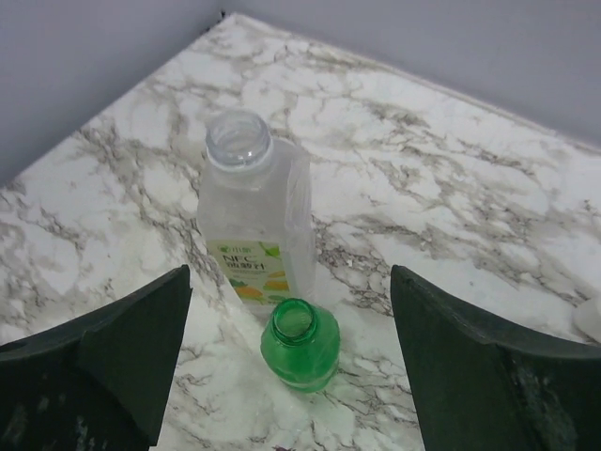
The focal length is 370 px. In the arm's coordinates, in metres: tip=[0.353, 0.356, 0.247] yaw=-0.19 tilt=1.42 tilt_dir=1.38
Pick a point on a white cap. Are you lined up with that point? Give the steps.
White cap: pixel (587, 314)
Going straight down, the gripper lands at: (304, 339)
Gap right in the picture ≈ 0.255 m
Gap up in the picture ≈ 0.044 m
Picture right, in the arm's axes = (cos(yaw), sin(yaw)) = (cos(-0.19), sin(-0.19)) = (0.982, -0.189)
Picture up, in the arm's axes = (-sin(yaw), cos(yaw)) = (0.189, 0.982)
Move = gap right × picture right + gap up × picture up = 0.255 × (0.982, -0.189) + 0.044 × (0.189, 0.982) = (0.259, -0.005) m
Target = tip + move = (0.353, 0.356) + (0.259, -0.005) = (0.612, 0.351) m
Distance to move = √(0.259² + (-0.005)²) = 0.259 m
Lined up (within 0.02 m)? 0.259 ≥ 0.02, so no
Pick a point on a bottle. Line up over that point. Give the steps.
Bottle: pixel (301, 334)
Going straight down, the gripper lands at: (304, 339)
Gap right in the picture ≈ -0.002 m
Gap up in the picture ≈ 0.003 m
Picture right, in the arm's axes = (cos(yaw), sin(yaw)) = (cos(-0.19), sin(-0.19)) = (0.982, -0.189)
Picture up, in the arm's axes = (-sin(yaw), cos(yaw)) = (0.189, 0.982)
Move = gap right × picture right + gap up × picture up = -0.002 × (0.982, -0.189) + 0.003 × (0.189, 0.982) = (-0.001, 0.003) m
Target = tip + move = (0.353, 0.356) + (-0.001, 0.003) = (0.352, 0.359) m
Distance to move = √((-0.001)² + 0.003²) = 0.003 m
Lined up before the move (within 0.02 m)? 0.003 < 0.02, so yes
